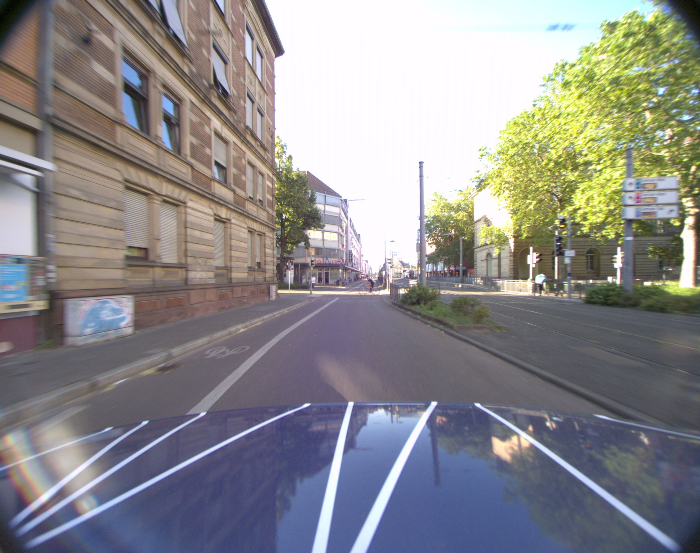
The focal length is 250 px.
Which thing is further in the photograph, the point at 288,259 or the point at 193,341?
the point at 288,259

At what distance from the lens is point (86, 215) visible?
576 cm

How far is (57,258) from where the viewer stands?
5247 mm

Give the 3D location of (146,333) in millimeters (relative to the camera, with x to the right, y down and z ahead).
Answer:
(-5835, 1554, 7007)

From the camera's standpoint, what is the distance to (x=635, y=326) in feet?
26.0

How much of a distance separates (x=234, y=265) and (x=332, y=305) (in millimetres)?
5524

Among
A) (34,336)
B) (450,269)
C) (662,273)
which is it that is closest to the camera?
(34,336)

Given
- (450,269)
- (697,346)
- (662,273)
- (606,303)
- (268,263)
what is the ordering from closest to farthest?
(697,346) < (606,303) < (268,263) < (662,273) < (450,269)

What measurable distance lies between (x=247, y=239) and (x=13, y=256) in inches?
360

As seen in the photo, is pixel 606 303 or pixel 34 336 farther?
pixel 606 303

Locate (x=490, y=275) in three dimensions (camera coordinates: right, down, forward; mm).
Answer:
(21911, -686, 38676)

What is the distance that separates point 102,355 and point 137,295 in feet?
7.17

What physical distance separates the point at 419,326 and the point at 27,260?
9.35 meters

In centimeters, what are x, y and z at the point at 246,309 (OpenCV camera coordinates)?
(-510, 147, 1199)

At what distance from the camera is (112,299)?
20.4 feet

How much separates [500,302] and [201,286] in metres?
16.2

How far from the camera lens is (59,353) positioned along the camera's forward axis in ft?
17.0

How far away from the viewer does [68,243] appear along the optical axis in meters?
5.39

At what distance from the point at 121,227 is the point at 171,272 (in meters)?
2.03

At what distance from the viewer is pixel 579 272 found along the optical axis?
31218mm

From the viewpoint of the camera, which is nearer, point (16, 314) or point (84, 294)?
point (16, 314)

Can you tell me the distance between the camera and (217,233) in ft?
35.9

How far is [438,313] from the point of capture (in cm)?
988
